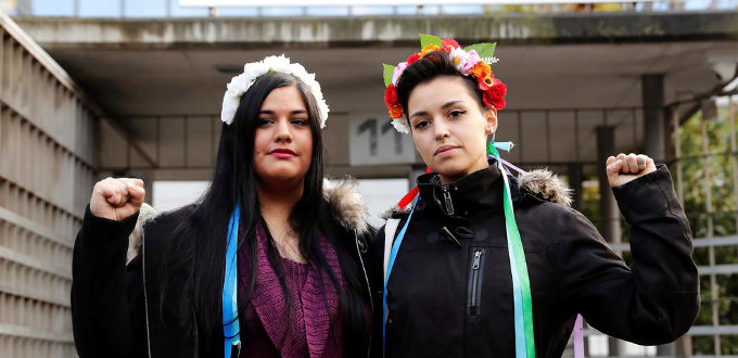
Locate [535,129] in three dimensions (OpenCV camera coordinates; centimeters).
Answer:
(187, -56, 1112)

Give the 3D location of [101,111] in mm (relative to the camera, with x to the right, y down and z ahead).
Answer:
(-2571, -652, 9500)

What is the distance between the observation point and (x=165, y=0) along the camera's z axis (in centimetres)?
776

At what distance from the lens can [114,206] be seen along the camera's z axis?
2908 millimetres

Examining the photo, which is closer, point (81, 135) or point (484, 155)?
point (484, 155)

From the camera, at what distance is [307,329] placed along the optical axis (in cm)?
321

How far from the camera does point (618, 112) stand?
10508 mm

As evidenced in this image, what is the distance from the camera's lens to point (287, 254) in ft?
11.2

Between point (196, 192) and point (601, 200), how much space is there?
908 centimetres

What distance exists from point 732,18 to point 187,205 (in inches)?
222

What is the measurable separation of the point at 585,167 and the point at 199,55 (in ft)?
21.6

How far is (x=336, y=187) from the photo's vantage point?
12.2 feet

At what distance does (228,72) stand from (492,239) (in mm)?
5886

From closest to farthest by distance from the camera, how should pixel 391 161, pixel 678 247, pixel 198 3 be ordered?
pixel 678 247, pixel 198 3, pixel 391 161

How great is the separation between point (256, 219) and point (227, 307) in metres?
0.37

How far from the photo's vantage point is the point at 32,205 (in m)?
7.34

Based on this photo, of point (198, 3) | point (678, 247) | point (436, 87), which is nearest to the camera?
point (678, 247)

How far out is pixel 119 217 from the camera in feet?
9.56

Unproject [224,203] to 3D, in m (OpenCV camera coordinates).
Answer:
(-0.50, 0.08, 3.42)

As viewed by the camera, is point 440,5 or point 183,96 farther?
point 183,96

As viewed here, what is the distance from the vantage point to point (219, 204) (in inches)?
135

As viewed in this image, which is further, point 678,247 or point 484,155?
point 484,155

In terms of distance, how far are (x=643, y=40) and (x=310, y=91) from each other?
4.83 meters
